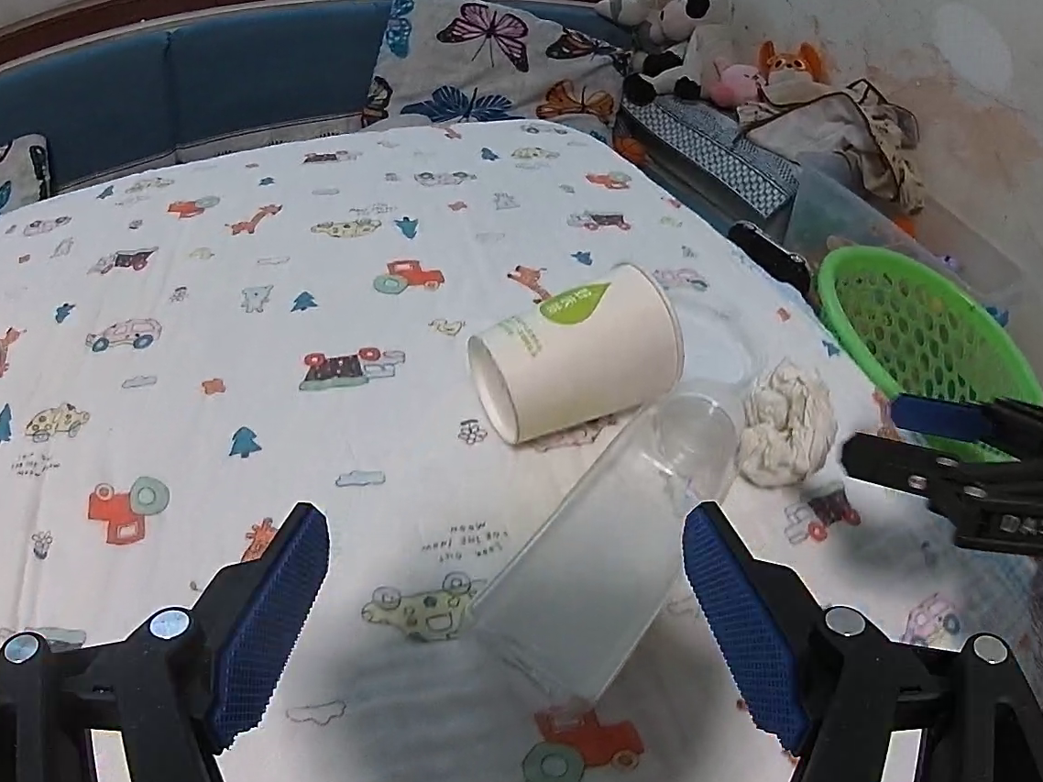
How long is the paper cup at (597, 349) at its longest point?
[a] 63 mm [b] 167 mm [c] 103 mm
c
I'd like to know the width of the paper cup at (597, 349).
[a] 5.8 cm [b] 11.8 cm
a
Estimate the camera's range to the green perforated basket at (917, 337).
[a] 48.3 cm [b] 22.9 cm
a
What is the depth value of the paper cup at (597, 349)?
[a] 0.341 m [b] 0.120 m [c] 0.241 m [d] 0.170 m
c
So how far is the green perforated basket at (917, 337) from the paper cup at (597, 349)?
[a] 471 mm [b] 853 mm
a
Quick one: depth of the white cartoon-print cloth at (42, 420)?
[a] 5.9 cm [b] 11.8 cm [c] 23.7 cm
c
